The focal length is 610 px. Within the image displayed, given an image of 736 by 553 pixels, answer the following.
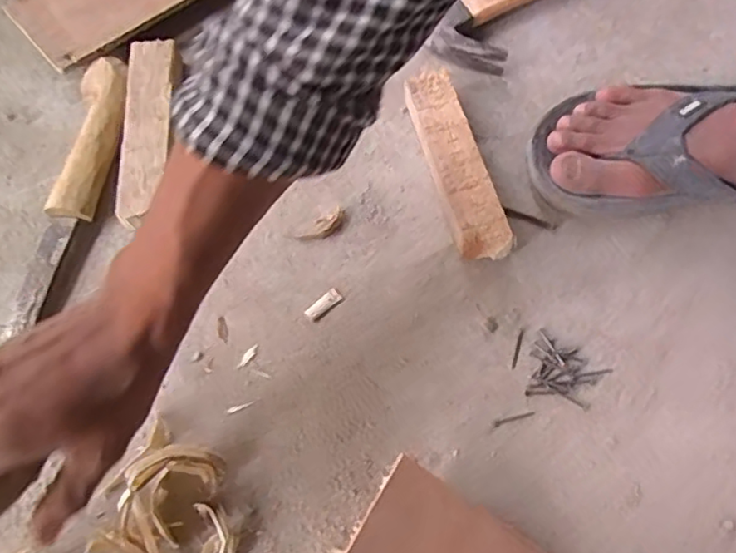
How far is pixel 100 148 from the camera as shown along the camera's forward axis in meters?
0.486

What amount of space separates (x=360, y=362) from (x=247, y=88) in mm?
231

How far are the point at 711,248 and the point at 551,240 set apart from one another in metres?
0.128

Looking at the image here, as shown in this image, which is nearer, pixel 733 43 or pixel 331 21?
pixel 331 21

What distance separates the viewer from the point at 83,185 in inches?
18.53

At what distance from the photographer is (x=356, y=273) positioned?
0.473 meters

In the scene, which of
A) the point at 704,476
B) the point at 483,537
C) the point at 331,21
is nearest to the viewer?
the point at 331,21

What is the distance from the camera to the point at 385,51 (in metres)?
0.286

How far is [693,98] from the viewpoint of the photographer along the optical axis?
18.83 inches

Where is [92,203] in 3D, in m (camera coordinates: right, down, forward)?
(-0.215, -0.057, 0.473)

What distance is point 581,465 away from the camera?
1.384 feet

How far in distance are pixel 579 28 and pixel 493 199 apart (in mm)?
224

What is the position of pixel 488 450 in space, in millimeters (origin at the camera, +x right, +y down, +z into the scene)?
(84, 122, 425)

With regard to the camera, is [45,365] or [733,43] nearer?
[45,365]

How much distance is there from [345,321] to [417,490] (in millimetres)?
136

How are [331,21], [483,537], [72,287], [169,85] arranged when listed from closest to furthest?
[331,21] < [483,537] < [72,287] < [169,85]

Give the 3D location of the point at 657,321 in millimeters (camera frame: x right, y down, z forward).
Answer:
(219, 34, 461)

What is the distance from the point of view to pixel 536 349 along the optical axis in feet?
1.481

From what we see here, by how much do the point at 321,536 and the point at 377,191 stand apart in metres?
0.264

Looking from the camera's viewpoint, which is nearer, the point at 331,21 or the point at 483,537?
the point at 331,21

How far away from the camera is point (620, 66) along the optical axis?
1.802 feet

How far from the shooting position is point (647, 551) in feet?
1.309

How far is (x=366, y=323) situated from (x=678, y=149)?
0.265 meters
